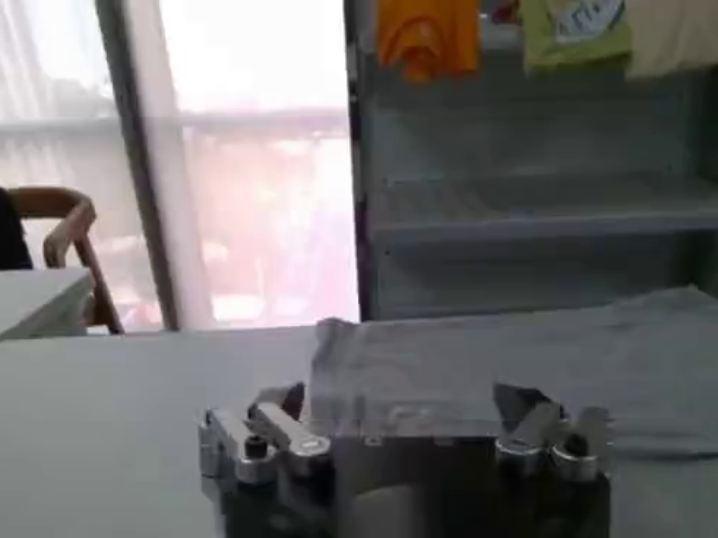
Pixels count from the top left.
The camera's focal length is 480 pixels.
**Question:** Give me the range from the camera to the surface at [563, 184]. Measure in feet.
**Answer:** 4.0

**Question:** Is it the surface at [547, 171] or the surface at [296, 246] that's farther from the camera?
**Answer:** surface at [296, 246]

**Question:** In three-dimensional space, how far apart are the surface at [297, 228] and the surface at [296, 246], in feet?
**Answer:** 0.2

**Question:** In this image, which is closer: the surface at [611, 274] or the surface at [193, 427]?
**Answer:** surface at [193, 427]

**Question:** Depth estimate for the surface at [297, 228], please. Measure in feet.
**Answer:** 5.3

